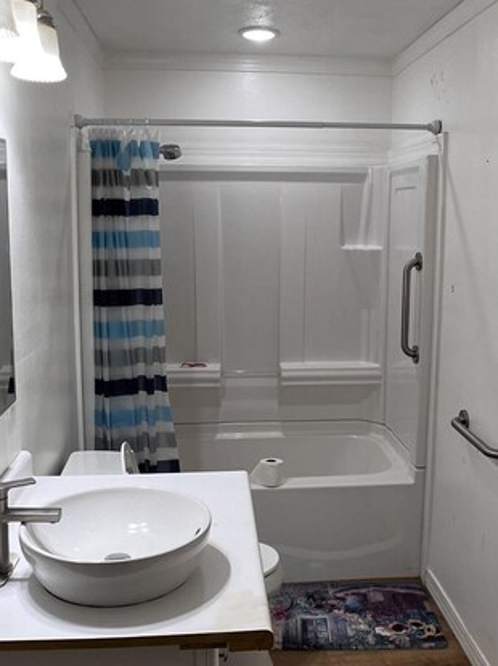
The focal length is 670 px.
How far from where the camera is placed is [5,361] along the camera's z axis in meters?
1.74

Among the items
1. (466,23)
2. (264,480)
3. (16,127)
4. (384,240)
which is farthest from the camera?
(384,240)

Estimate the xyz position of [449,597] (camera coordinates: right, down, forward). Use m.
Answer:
(0.79, 1.04, 2.64)

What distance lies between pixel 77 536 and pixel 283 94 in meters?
2.49

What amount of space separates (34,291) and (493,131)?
156 centimetres

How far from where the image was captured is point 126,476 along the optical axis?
6.31ft

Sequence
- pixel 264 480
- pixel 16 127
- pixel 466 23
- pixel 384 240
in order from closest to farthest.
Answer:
1. pixel 16 127
2. pixel 466 23
3. pixel 264 480
4. pixel 384 240

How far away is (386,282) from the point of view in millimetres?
3370

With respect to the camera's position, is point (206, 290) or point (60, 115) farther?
point (206, 290)

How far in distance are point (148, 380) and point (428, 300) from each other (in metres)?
1.21

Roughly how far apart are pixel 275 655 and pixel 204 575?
1.22 metres

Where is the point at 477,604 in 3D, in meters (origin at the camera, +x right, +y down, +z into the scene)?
(0.81, 0.94, 2.34)

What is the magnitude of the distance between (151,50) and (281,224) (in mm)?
1065

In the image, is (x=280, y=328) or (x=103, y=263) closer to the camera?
(x=103, y=263)

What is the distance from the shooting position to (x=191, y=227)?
3.47m

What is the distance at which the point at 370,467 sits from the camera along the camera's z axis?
3.38 m

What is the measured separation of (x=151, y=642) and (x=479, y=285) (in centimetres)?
159

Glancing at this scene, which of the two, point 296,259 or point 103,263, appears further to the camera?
point 296,259

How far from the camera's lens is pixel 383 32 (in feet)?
9.17

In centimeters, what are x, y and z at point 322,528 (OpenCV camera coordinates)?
(32, 83, 290)

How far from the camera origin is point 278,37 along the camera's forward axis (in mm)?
2922

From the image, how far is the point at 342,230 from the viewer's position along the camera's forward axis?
351cm

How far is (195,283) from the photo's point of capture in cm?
352
